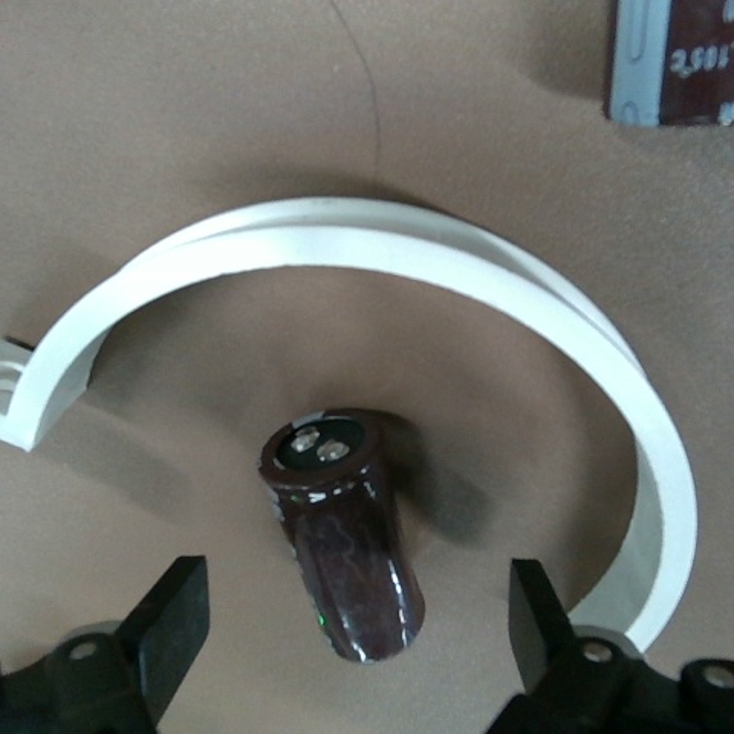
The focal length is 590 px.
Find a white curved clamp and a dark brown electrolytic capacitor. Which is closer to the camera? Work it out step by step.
White curved clamp: at (361, 253), depth ≈ 10.4 cm
Dark brown electrolytic capacitor: at (344, 554), depth ≈ 13.8 cm
Comparison: 10.4 < 13.8
Answer: white curved clamp
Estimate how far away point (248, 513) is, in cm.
17.1
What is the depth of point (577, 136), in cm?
11.3
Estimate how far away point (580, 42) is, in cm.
10.5
